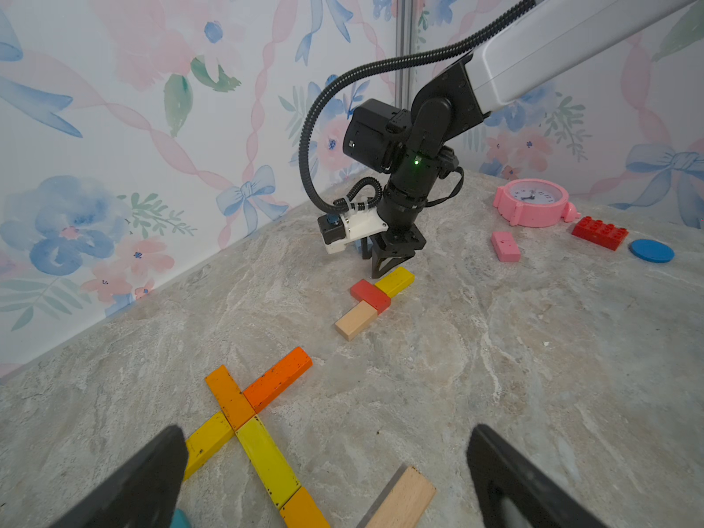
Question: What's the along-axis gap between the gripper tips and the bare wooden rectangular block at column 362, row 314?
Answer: 0.293 metres

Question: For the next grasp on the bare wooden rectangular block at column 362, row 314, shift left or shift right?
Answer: Right

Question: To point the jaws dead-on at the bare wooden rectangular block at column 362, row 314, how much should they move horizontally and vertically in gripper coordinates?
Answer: Right by 0.049 metres and down by 0.164 metres

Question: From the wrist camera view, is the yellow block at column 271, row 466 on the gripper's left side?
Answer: Yes

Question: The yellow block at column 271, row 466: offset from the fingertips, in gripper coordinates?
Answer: Left by 0.059 metres, down by 0.218 metres and forward by 0.121 metres

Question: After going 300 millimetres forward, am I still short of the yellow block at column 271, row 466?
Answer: No

